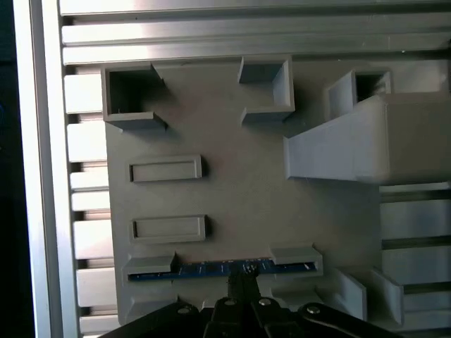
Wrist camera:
**How big is the grey holder block at pixel [163, 230] along its longest side (m)? Reply in plain English.**
About 0.056 metres.

**Quick check: width of the grey holder block at pixel [163, 230] (m)? Reply in plain English.**
About 0.018 metres.

